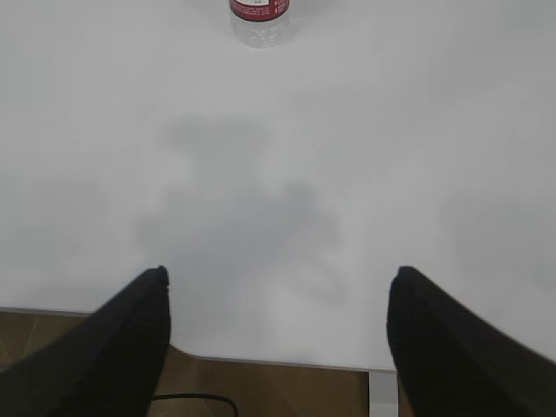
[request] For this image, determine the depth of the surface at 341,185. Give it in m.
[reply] 0.374
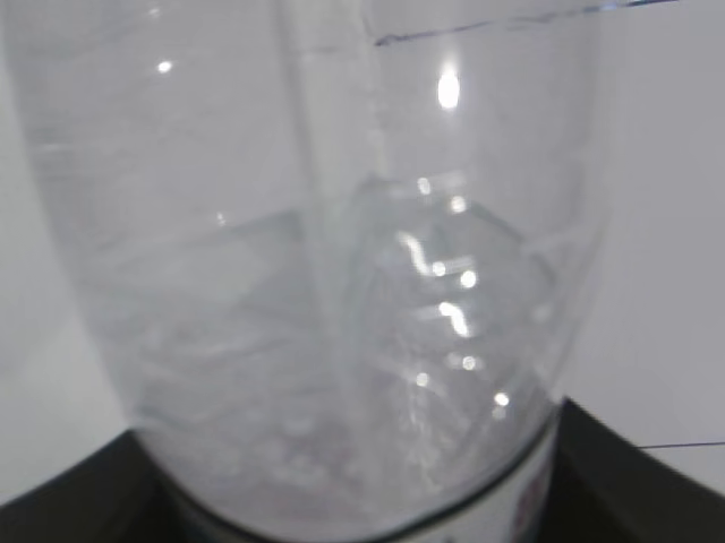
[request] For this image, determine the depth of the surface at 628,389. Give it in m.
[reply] 0.320
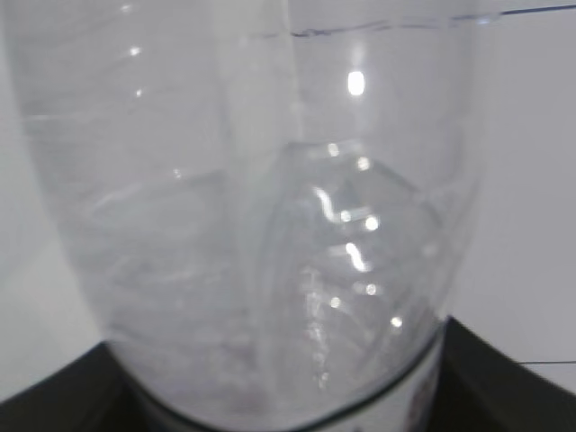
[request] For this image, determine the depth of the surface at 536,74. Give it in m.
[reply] 0.328
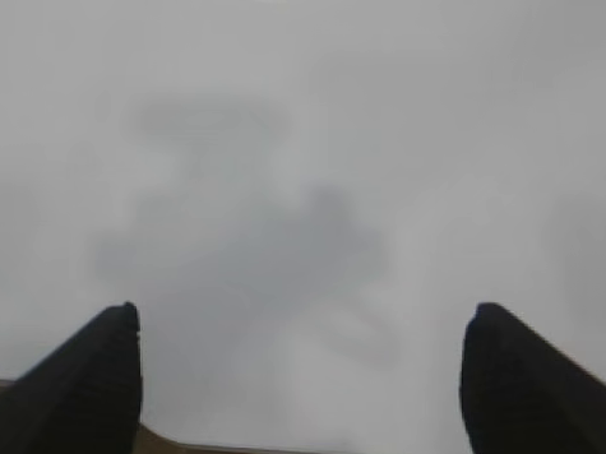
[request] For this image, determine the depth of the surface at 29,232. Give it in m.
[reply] 0.370
